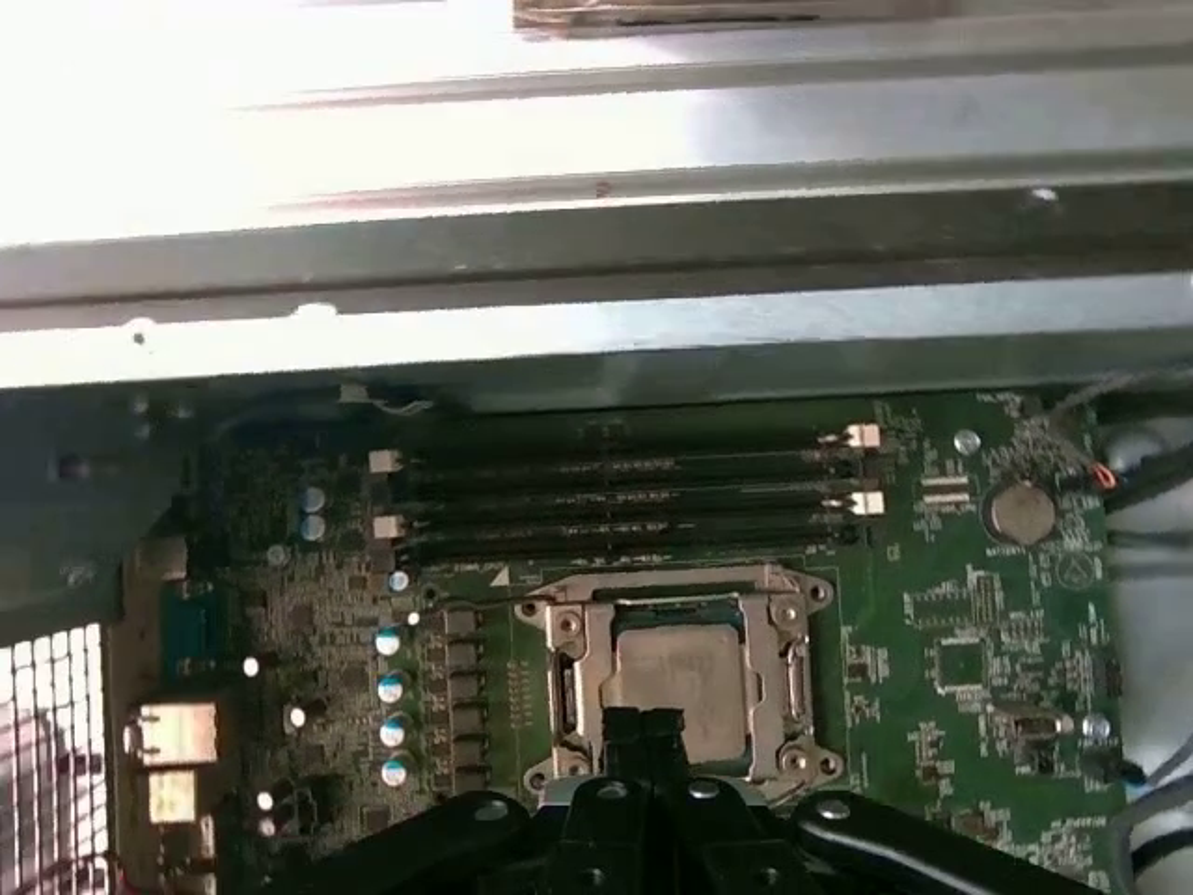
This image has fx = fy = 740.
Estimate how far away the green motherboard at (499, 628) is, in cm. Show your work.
Real span ≈ 30.4 cm
Edge pixels: (168, 621), (1111, 641)
Span in pixels = √((1111 − 168)² + (641 − 621)²) = 943 px
Distance = focal length × real span / span in pixels = 740 × 30.4 / 943 = 23.9 cm
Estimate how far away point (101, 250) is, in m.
0.094
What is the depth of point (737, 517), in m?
0.239
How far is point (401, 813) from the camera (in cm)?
23.8
